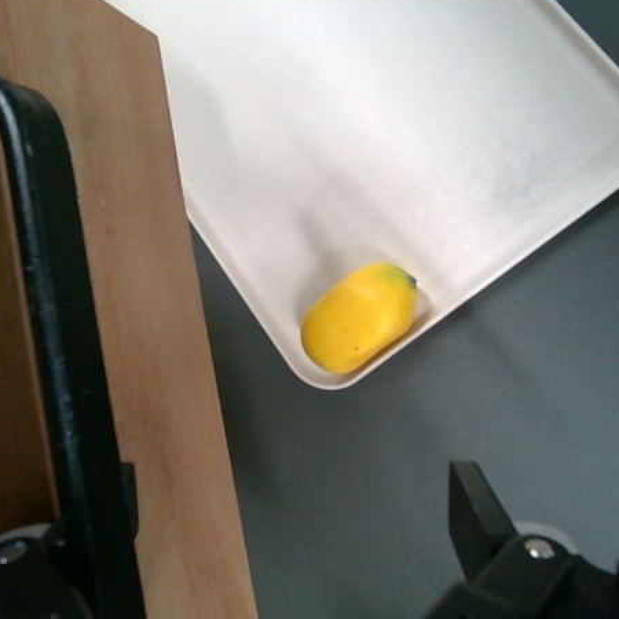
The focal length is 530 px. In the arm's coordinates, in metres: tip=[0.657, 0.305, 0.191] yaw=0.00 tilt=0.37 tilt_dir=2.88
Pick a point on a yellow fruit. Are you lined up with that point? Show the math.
Yellow fruit: pixel (355, 321)
Going straight down, the gripper lands at: (421, 358)
Offset right in the image ≈ -0.030 m
Offset up in the image ≈ 0.029 m
Image right, in the arm's axes = (cos(yaw), sin(yaw)) = (cos(0.00), sin(0.00)) = (1.000, 0.000)
Image up, in the arm's axes = (-sin(yaw), cos(yaw)) = (0.000, 1.000)
Move = offset right * image right + offset up * image up = -0.030 * (1.000, 0.000) + 0.029 * (0.000, 1.000) = (-0.030, 0.029) m
Target = tip + move = (0.657, 0.305) + (-0.030, 0.029) = (0.627, 0.334) m
Length of the move = sqrt((-0.030)^2 + 0.029^2) = 0.042 m
Lined up (within 0.02 m)? 0.042 >= 0.02, so no
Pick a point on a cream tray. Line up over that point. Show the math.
Cream tray: pixel (425, 98)
Going straight down, the gripper lands at: (421, 358)
Offset right in the image ≈ 0.006 m
Offset up in the image ≈ 0.167 m
Image right, in the arm's axes = (cos(yaw), sin(yaw)) = (cos(0.00), sin(0.00)) = (1.000, 0.000)
Image up, in the arm's axes = (-sin(yaw), cos(yaw)) = (0.000, 1.000)
Move = offset right * image right + offset up * image up = 0.006 * (1.000, 0.000) + 0.167 * (0.000, 1.000) = (0.006, 0.167) m
Target = tip + move = (0.657, 0.305) + (0.006, 0.167) = (0.663, 0.472) m
Length of the move = sqrt(0.006^2 + 0.167^2) = 0.167 m
Lined up to begin with (within 0.02 m)? 0.167 >= 0.02, so no
